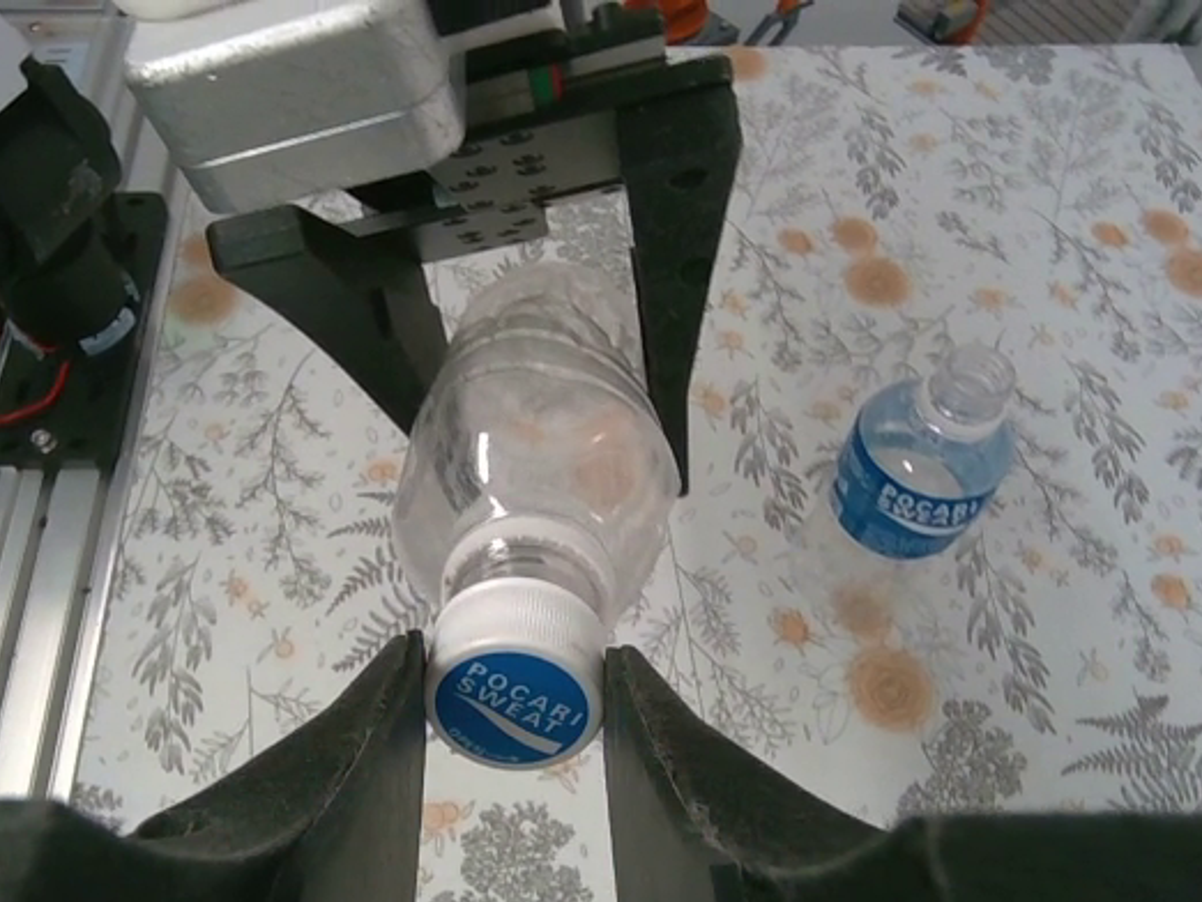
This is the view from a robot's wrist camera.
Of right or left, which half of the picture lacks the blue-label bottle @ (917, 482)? Left.
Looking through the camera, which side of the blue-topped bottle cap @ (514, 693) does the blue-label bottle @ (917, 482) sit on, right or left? Right.
